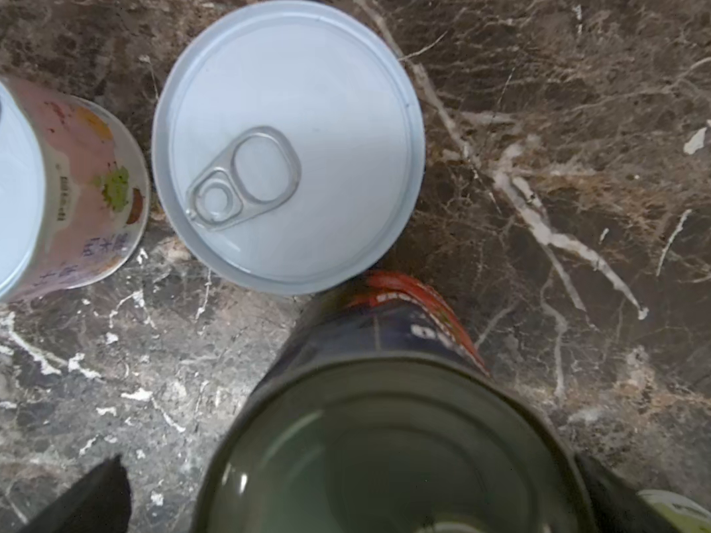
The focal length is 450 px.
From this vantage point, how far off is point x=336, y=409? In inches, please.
3.1 in
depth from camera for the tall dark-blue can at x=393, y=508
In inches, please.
3.1 in
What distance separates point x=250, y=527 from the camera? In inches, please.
3.2 in
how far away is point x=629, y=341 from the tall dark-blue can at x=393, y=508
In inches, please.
6.0 in
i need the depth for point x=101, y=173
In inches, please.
5.9 in
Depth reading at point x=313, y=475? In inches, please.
3.2 in
